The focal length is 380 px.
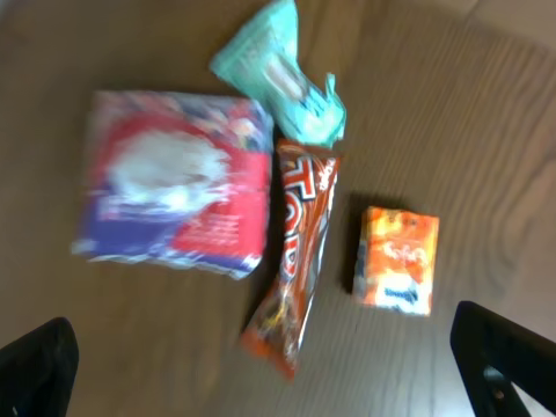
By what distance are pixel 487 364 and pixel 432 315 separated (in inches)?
9.88

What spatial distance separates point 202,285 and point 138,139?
0.129 metres

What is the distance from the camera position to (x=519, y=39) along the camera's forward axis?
344mm

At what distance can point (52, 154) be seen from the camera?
0.326m

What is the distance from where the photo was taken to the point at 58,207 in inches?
12.55

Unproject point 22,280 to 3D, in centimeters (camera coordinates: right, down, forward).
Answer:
(-22.1, 6.3, 31.0)

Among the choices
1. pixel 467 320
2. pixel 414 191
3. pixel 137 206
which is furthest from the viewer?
pixel 414 191

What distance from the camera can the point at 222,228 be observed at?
26.2 cm

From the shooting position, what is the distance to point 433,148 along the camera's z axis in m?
0.330

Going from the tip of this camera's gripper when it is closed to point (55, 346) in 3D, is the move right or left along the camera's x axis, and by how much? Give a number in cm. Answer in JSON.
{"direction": "left", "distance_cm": 4.7}

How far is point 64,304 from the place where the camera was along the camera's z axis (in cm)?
30.7

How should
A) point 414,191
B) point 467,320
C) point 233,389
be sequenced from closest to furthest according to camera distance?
point 467,320
point 233,389
point 414,191

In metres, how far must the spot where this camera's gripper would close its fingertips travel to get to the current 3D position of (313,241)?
0.201

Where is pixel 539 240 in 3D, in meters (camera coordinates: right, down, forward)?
(0.214, 0.026, 0.321)

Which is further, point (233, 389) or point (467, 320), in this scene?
point (233, 389)

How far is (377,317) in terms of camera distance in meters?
0.311

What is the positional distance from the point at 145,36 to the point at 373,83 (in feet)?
0.704

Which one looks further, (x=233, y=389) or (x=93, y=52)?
(x=93, y=52)

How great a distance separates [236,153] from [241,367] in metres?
0.172

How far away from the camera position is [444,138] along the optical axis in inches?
13.03

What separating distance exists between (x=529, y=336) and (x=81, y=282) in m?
0.322

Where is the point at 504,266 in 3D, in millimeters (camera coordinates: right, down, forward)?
(184, 48, 317)

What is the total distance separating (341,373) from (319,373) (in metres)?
0.018

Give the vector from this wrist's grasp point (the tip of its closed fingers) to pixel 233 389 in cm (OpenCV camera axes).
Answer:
(-3.0, 11.2, 20.6)

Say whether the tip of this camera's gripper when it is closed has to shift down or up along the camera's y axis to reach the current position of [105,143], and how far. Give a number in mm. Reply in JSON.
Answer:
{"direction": "up", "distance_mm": 82}

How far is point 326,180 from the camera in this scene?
287mm

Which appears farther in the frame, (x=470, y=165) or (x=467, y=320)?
(x=470, y=165)
